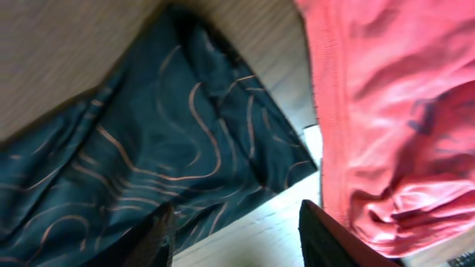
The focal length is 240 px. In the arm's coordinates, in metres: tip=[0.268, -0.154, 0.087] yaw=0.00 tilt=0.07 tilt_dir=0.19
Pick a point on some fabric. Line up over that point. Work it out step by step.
Fabric: at (180, 140)
Going straight down, the gripper lands at: (227, 126)
Offset right in the image ≈ -0.036 m
Offset up in the image ≈ -0.011 m
Image right, in the arm's axes = (cos(yaw), sin(yaw)) = (cos(0.00), sin(0.00)) = (1.000, 0.000)
Image up, in the arm's axes = (-sin(yaw), cos(yaw)) = (0.000, 1.000)
Move = offset right · image right + offset up · image up = -0.036 · (1.000, 0.000) + (-0.011) · (0.000, 1.000) = (-0.036, -0.011) m
Goal = tip + move = (0.268, -0.154) + (-0.036, -0.011) = (0.232, -0.165) m
Distance to move = √((-0.036)² + (-0.011)²) = 0.038 m
Lined up to begin with (within 0.02 m)? 0.038 ≥ 0.02, so no
